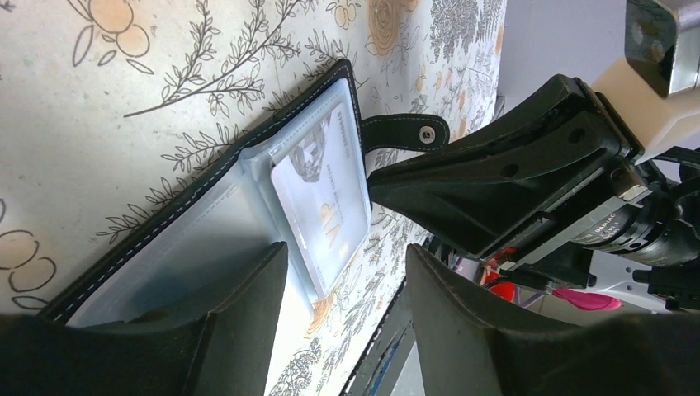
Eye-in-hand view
Let me know the depth of the spot at pixel (475,30). In millimetres, please.
382mm
How far off is the spot at pixel (256,44) from whoever took this picture, in millimetres?
128mm
Of the spot at pixel (626,365) and the spot at pixel (192,316), which sits deeper in the scene?
The spot at pixel (192,316)
camera-to-spot at pixel (428,55) minus camera-to-spot at pixel (16,252), in millimetres?
196mm
